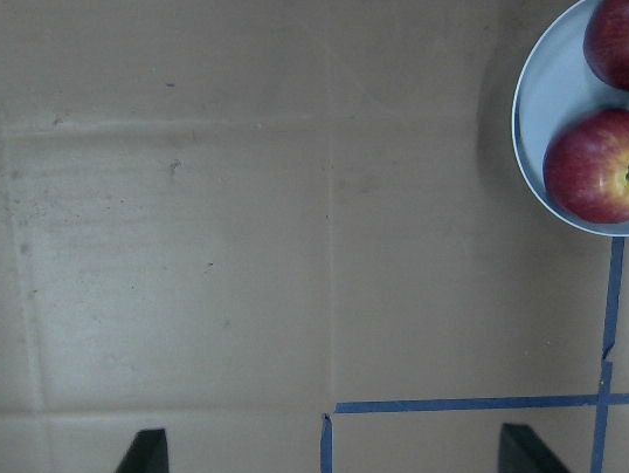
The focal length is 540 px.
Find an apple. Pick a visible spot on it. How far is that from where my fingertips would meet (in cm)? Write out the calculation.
Where the fingertips would meet: at (331, 443), depth ≈ 16.0 cm
Apple: at (603, 162), depth ≈ 35.5 cm
Ahead = object depth − fingertip depth = 35.5 − 16.0 = 19.5 cm
Right of the fingertips ≈ 19.3 cm
Down from the fingertips ≈ -11.1 cm
Straight-line distance = √(ahead² + right² + down²) = √(19.5² + 19.3² + (-11.1)²) = 29.6 cm
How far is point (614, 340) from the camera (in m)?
0.451
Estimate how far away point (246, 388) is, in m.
0.457
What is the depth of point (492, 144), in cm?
41.9
